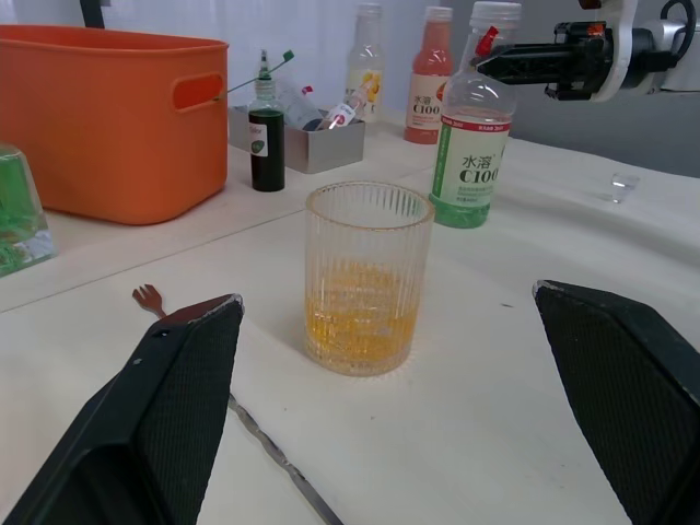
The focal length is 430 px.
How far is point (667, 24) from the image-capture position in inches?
13.70

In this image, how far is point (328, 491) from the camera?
182mm

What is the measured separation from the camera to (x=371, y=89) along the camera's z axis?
68.0 cm

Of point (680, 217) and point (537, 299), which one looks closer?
point (537, 299)

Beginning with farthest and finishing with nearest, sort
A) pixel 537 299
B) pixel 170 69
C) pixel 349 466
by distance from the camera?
pixel 170 69
pixel 349 466
pixel 537 299

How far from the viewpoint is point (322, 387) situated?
0.236 m

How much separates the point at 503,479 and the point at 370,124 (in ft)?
1.990

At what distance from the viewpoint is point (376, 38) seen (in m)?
0.664

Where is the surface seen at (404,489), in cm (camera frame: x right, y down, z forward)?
(2.4, 9.9, 18.5)

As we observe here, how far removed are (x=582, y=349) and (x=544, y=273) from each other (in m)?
0.302

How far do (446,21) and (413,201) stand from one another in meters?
0.520

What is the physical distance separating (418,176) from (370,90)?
20.6 centimetres

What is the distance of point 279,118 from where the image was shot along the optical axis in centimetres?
45.5

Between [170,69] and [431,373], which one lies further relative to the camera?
[170,69]

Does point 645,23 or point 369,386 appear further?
point 645,23

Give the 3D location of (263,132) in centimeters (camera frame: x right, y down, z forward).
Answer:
(-9.1, -13.5, 45.3)

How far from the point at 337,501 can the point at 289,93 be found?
556 millimetres

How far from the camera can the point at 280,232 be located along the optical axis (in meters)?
0.403

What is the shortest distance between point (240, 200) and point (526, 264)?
29.3cm

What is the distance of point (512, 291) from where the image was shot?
0.333 metres

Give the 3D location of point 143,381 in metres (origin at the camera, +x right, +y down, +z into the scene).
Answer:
(-0.031, 0.018, 0.064)

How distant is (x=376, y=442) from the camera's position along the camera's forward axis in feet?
0.677

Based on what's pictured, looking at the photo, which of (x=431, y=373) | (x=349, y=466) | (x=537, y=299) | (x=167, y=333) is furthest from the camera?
(x=431, y=373)
